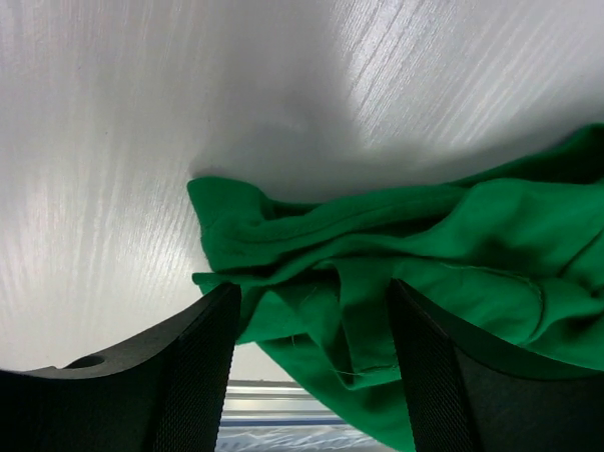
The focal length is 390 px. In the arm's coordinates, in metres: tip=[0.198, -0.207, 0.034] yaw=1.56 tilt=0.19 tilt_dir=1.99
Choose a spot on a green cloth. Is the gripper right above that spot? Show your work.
Green cloth: at (524, 247)
Going straight down, the gripper lands at: (312, 290)
Gap right in the picture ≈ 0.086 m
Gap up in the picture ≈ 0.007 m
Picture right, in the arm's axes = (cos(yaw), sin(yaw)) = (cos(1.56), sin(1.56)) = (0.011, 1.000)
Picture up, in the arm's axes = (-sin(yaw), cos(yaw)) = (-1.000, 0.011)
Move = gap right × picture right + gap up × picture up = 0.086 × (0.011, 1.000) + 0.007 × (-1.000, 0.011) = (-0.006, 0.086) m
Goal = tip + move = (0.198, -0.207) + (-0.006, 0.086) = (0.192, -0.121) m
Length of the move = √((-0.006)² + 0.086²) = 0.086 m
Lined up (within 0.02 m)? 0.086 ≥ 0.02, so no
